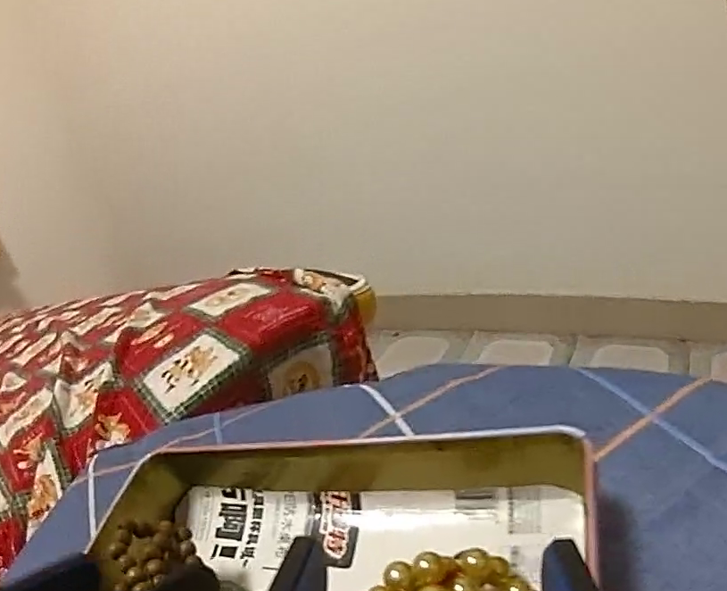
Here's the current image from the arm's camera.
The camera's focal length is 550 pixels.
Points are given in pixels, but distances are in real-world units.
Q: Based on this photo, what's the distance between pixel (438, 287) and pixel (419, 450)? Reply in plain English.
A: I get 130.3 cm.
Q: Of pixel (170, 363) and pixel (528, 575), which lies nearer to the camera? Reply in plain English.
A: The closer one is pixel (528, 575).
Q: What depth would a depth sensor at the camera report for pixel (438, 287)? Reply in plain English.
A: I'd say 148.3 cm.
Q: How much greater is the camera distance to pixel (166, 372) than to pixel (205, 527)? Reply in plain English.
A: Pixel (166, 372) sits 20.1 cm further back.
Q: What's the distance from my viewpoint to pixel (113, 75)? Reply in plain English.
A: Its depth is about 161.2 cm.
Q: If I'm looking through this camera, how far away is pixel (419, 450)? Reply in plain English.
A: That's 19.5 cm.
